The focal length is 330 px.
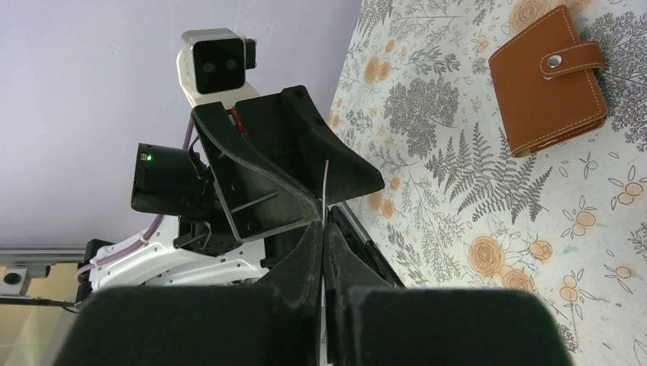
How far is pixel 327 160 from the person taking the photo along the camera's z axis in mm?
227

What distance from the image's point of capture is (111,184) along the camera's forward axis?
0.685 meters

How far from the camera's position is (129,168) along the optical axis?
0.683 meters

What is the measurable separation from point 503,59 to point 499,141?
7.7cm

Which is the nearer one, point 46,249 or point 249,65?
point 249,65

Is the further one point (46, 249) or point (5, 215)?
point (46, 249)

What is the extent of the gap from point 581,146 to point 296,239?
34.2cm

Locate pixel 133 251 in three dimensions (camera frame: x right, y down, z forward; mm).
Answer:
(-246, 82, 417)

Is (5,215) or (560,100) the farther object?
(5,215)

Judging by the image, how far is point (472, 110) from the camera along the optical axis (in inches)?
14.12

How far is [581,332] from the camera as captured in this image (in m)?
0.247

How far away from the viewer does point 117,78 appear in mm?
585

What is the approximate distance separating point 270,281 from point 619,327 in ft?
0.898

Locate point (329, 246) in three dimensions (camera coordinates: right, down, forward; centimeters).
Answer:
(0.1, 2.0, 10.9)

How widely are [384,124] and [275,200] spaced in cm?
34.0

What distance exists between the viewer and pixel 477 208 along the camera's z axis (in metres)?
0.343

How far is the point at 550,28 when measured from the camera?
27.0cm
